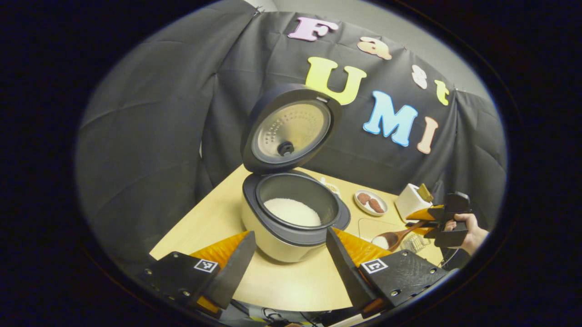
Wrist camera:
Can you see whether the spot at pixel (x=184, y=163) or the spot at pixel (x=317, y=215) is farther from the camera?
the spot at pixel (x=184, y=163)
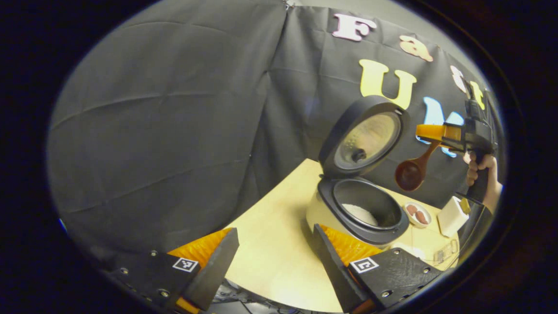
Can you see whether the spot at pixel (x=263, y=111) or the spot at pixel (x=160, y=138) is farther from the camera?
the spot at pixel (x=263, y=111)
